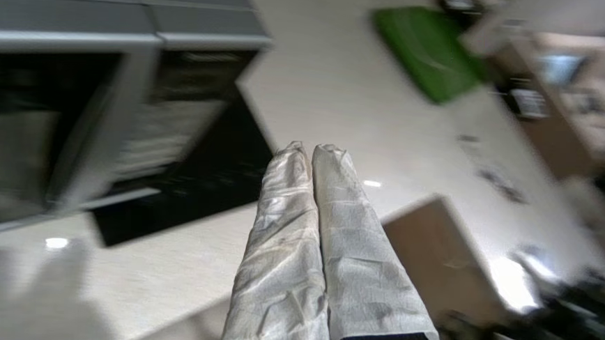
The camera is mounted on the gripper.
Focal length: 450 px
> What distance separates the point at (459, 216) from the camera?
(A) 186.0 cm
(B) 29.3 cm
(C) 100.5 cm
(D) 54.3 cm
(C)
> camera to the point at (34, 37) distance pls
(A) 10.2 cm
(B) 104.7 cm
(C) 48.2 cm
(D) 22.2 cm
(D)
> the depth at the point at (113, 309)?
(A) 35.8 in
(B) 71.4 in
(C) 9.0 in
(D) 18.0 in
(D)
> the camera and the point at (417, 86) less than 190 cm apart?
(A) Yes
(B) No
(A)
